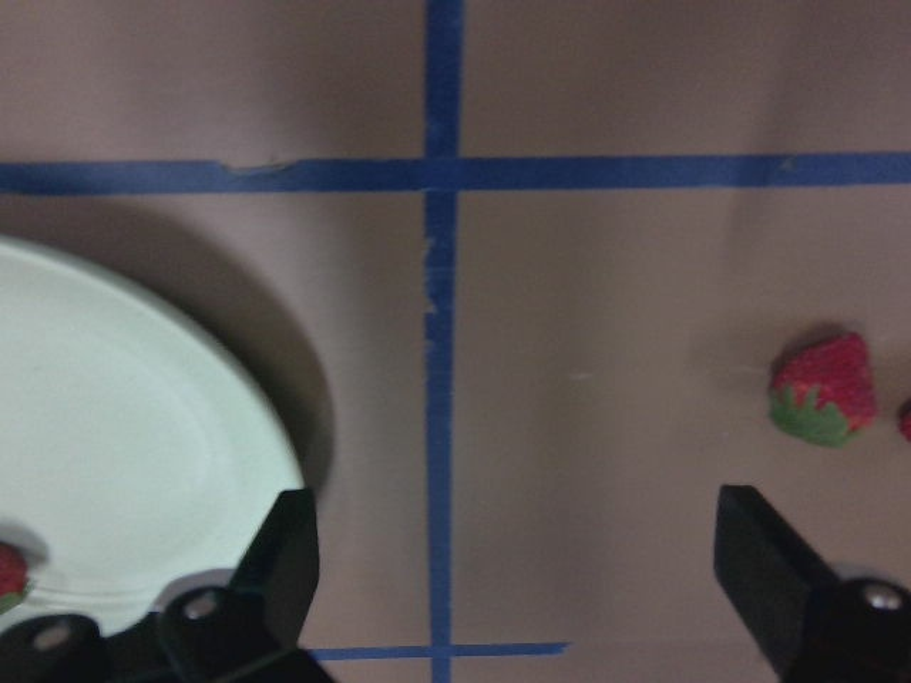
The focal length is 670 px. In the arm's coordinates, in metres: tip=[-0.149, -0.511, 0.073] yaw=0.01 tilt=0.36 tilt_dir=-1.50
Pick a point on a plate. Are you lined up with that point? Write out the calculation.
Plate: at (147, 456)
Where the gripper would land: (499, 337)
Gap right in the image ≈ -0.127 m
Gap up in the image ≈ -0.043 m
Image right, in the arm's axes = (cos(yaw), sin(yaw)) = (cos(0.01), sin(0.01)) = (1.000, 0.010)
Image up, in the arm's axes = (-sin(yaw), cos(yaw)) = (-0.010, 1.000)
Move = gap right × image right + gap up × image up = -0.127 × (1.000, 0.010) + (-0.043) × (-0.010, 1.000) = (-0.127, -0.044) m
Target = tip + move = (-0.149, -0.511) + (-0.127, -0.044) = (-0.276, -0.555) m
Distance to move = √((-0.127)² + (-0.044)²) = 0.134 m
Lined up (within 0.02 m)? 0.134 ≥ 0.02, so no
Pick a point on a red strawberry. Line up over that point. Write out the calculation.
Red strawberry: at (823, 399)
Where the gripper would land: (499, 337)
Gap right in the image ≈ 0.099 m
Gap up in the image ≈ -0.010 m
Image right, in the arm's axes = (cos(yaw), sin(yaw)) = (cos(0.01), sin(0.01)) = (1.000, 0.010)
Image up, in the arm's axes = (-sin(yaw), cos(yaw)) = (-0.010, 1.000)
Move = gap right × image right + gap up × image up = 0.099 × (1.000, 0.010) + (-0.010) × (-0.010, 1.000) = (0.099, -0.009) m
Target = tip + move = (-0.149, -0.511) + (0.099, -0.009) = (-0.050, -0.520) m
Distance to move = √(0.099² + (-0.009)²) = 0.099 m
Lined up already (within 0.02 m)? 0.099 ≥ 0.02, so no
